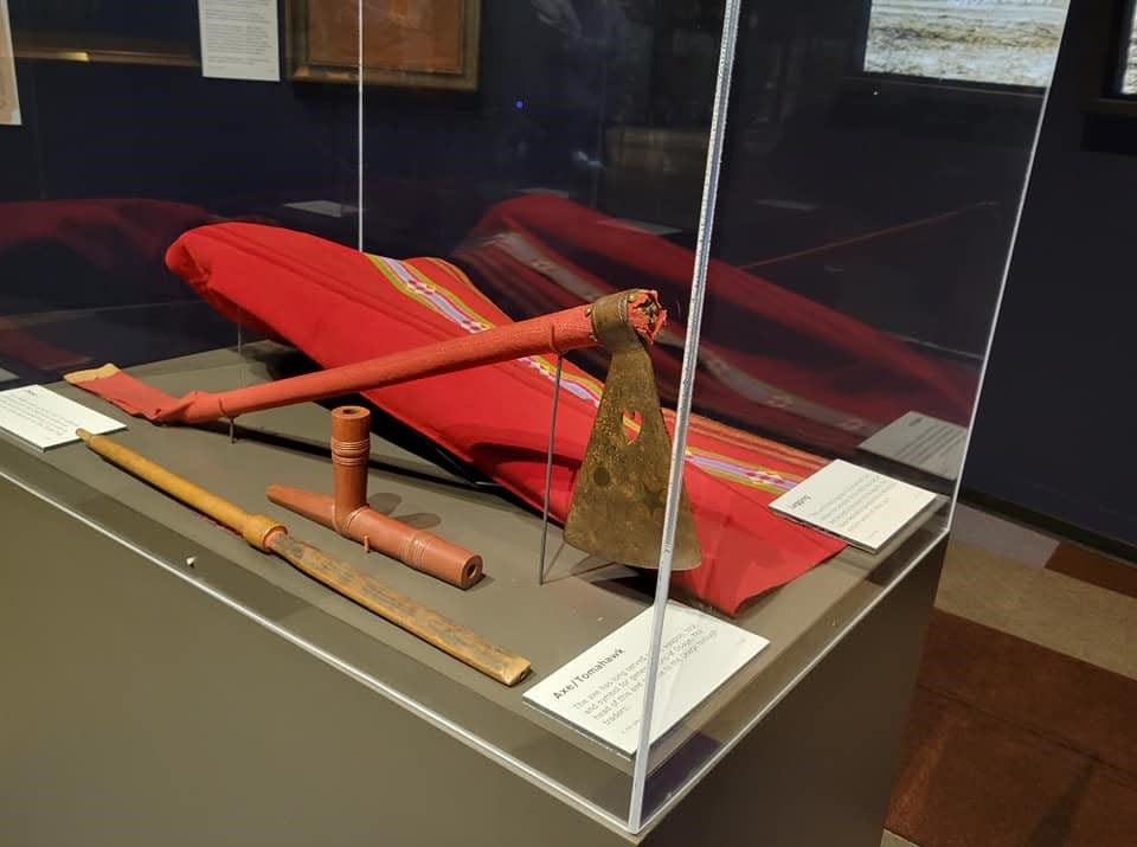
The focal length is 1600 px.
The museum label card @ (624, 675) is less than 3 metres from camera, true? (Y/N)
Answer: Y.
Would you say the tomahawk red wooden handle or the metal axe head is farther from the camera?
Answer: The tomahawk red wooden handle.
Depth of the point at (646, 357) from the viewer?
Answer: 1.13 metres.
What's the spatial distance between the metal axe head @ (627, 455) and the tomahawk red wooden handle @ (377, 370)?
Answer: 0.28 metres.
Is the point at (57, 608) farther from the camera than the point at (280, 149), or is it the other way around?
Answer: The point at (280, 149).
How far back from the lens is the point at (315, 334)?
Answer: 1.51 metres.
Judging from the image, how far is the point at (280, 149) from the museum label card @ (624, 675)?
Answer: 0.90 metres.
